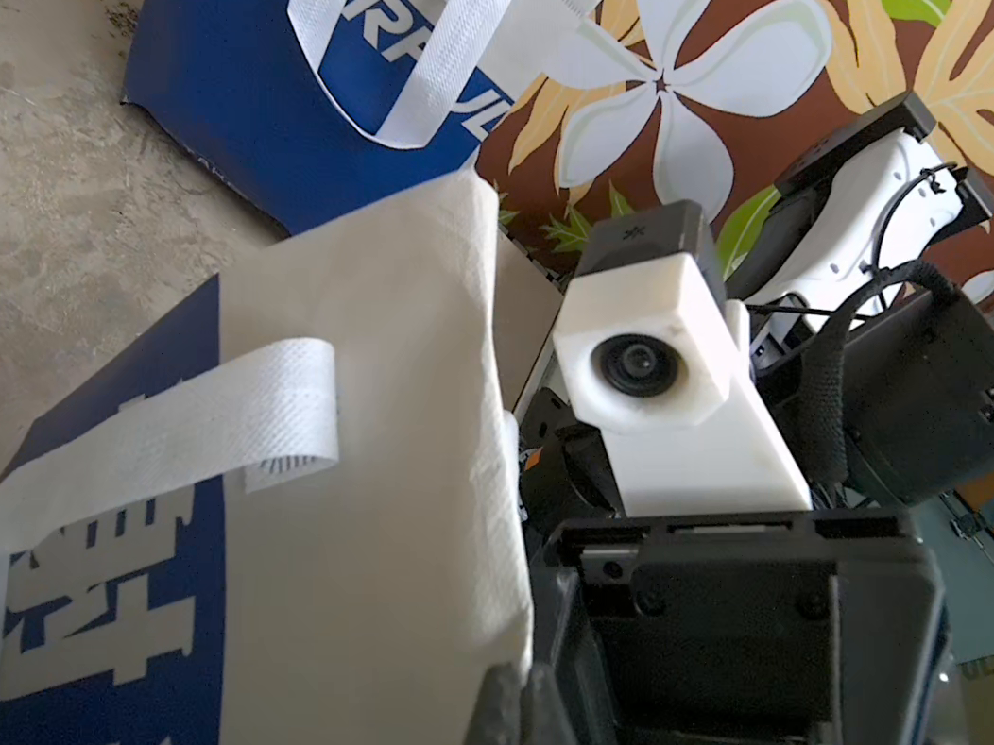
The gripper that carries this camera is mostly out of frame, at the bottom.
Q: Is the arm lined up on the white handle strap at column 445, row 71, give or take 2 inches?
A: no
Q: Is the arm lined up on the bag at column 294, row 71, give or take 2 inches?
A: no
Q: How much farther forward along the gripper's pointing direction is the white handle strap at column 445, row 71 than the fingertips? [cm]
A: 28.1 centimetres
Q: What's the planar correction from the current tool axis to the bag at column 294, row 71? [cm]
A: left by 12.6 centimetres and up by 5.7 centimetres
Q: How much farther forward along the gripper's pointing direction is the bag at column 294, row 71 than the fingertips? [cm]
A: 31.5 centimetres
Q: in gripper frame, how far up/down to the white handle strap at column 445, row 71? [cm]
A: up by 6.0 centimetres
